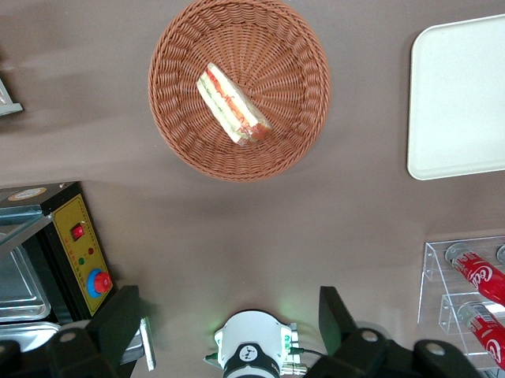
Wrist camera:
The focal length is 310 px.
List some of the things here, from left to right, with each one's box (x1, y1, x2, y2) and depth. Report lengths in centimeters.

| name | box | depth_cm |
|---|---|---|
| black and yellow machine | [0, 182, 114, 324] | 54.1 |
| brown wicker basket | [148, 0, 330, 181] | 49.8 |
| wrapped sandwich | [196, 63, 271, 146] | 44.1 |
| white tray | [408, 15, 505, 180] | 54.6 |
| clear acrylic rack | [417, 236, 505, 370] | 69.2 |
| red Coca-Cola bottle | [445, 243, 505, 306] | 54.8 |
| red Coca-Cola bottle | [458, 302, 505, 369] | 55.9 |

